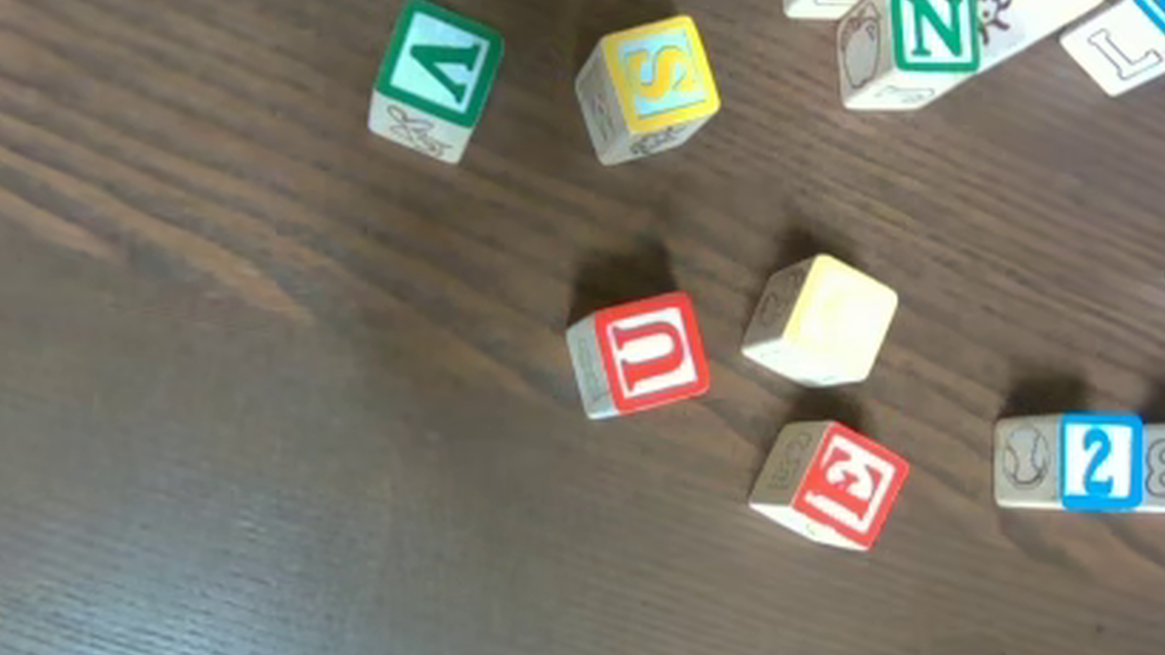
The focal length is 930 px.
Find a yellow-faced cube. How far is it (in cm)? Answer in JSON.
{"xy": [821, 317], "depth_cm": 27.5}
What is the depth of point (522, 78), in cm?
29.4
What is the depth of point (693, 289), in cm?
30.1
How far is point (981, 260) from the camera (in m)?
0.32
